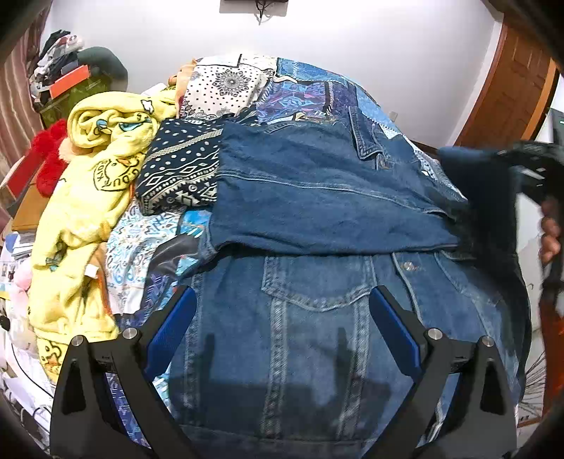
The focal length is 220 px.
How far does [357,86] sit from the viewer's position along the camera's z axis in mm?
671

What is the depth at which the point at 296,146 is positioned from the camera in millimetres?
307

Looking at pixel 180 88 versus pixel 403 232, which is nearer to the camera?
pixel 403 232

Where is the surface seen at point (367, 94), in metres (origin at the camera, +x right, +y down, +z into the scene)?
(0.342, -0.538, 0.703)

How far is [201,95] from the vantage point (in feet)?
1.457

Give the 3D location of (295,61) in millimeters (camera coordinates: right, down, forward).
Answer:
(48, -598, 613)

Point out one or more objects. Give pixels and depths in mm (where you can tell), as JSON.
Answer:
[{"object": "patchwork quilt", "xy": [310, 92], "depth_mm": 521}, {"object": "yellow printed garment", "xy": [88, 197]}, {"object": "cluttered shelf", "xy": [63, 81]}, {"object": "wooden door", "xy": [510, 88]}, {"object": "navy patterned folded cloth", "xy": [176, 176], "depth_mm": 280}, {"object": "blue denim jacket", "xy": [317, 317], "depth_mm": 158}]

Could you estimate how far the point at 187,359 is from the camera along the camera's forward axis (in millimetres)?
144

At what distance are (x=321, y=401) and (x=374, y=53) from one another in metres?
1.763

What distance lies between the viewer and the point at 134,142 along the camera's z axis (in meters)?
0.299

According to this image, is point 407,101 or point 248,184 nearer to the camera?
point 248,184

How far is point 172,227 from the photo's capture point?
0.274m

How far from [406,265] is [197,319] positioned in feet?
0.736

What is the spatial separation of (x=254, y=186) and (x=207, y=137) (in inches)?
6.60

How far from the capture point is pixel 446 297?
0.171 metres

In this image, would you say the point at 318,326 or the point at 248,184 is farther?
the point at 248,184

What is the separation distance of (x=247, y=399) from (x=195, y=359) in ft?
0.178

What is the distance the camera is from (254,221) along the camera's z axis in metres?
0.239
